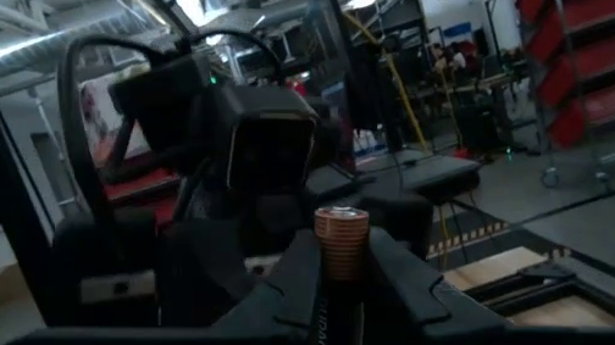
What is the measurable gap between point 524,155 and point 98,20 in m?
4.671

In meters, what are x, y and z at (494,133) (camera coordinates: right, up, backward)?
(2.100, 0.437, -4.536)

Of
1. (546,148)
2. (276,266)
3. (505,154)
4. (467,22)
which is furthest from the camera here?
(467,22)

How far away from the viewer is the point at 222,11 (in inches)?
187.72

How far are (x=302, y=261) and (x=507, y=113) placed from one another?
4.947 m

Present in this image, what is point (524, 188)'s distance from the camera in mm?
3423

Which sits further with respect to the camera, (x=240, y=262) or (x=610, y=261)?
(x=610, y=261)

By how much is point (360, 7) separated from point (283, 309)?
18.015 feet

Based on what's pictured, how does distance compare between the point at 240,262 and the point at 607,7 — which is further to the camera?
the point at 607,7

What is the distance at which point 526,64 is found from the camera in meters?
3.370

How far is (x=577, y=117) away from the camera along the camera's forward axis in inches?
118.56

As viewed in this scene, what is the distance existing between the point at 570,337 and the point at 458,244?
2918mm

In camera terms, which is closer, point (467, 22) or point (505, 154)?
point (505, 154)

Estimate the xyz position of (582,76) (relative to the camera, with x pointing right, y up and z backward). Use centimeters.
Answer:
(194.9, 68.3, -287.6)

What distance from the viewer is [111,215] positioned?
0.152 m

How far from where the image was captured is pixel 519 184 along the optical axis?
351.7 centimetres

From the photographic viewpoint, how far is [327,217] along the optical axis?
9.6cm

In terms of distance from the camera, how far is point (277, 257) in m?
0.189

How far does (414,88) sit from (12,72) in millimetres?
4415

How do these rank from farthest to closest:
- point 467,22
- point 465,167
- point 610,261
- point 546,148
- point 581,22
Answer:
point 467,22
point 546,148
point 581,22
point 610,261
point 465,167

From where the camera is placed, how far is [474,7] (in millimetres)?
4969

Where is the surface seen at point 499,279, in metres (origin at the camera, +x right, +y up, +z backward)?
(0.317, -0.178, -0.664)

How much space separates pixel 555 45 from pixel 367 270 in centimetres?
354.3
